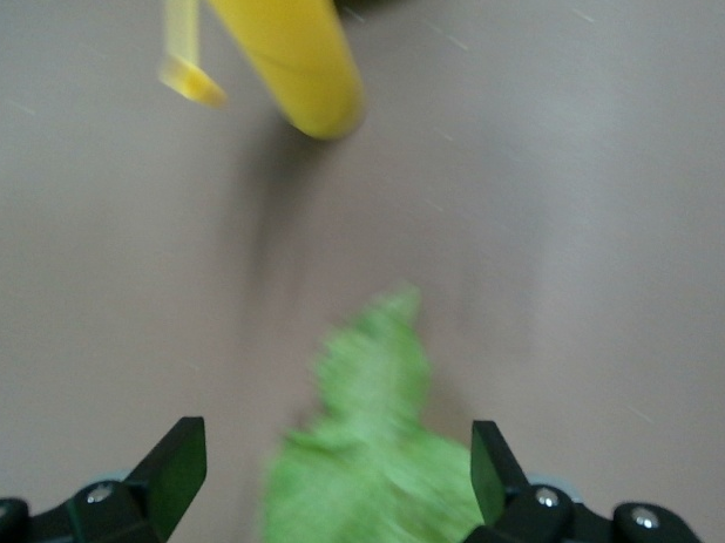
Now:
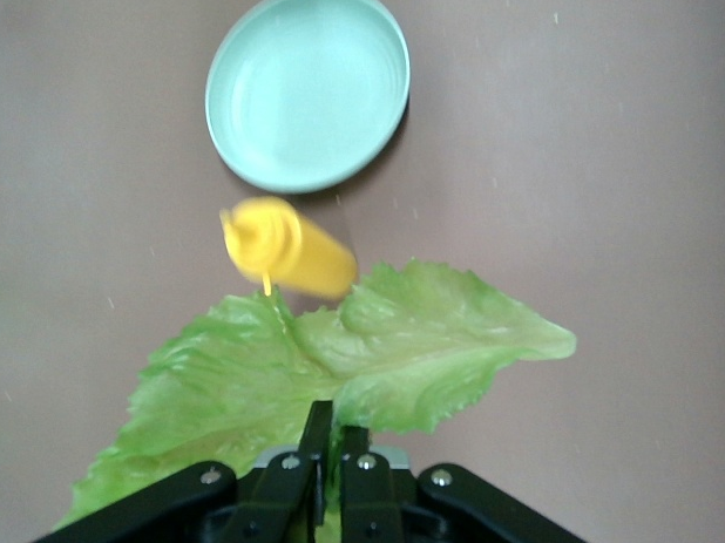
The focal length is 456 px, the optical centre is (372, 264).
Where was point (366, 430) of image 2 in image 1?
on the gripper
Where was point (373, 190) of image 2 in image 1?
[412, 14]
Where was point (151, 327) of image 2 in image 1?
[71, 150]
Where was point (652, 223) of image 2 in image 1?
out of view
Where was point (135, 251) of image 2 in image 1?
[79, 54]
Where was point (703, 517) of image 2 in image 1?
out of view
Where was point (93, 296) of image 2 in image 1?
[10, 101]
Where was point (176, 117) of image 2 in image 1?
out of view
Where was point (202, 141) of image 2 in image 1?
out of view
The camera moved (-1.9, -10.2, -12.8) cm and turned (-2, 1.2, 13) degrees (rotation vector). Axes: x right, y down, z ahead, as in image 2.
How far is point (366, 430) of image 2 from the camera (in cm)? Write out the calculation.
In image 1: it moves with the camera, so can't triangulate
Estimated depth: about 13.8 cm
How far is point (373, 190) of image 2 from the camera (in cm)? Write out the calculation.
In image 1: (412, 14)
Lens distortion: small
With the camera's turn undone = (412, 14) rotated by (2, -1.2, -13) degrees = (343, -8)
Disparity in y = -8 - 190 = -198 px
Pixels from centre = -8 - 264 = -272 px
Depth = (focal length * move down - pixels from centre * move ahead) / disparity = (456 * (-10.2) - (-272) * (-12.8)) / (-198) = (-4651.2 - 3481.6) / (-198) = -8132.8 / (-198) = 41.1 cm
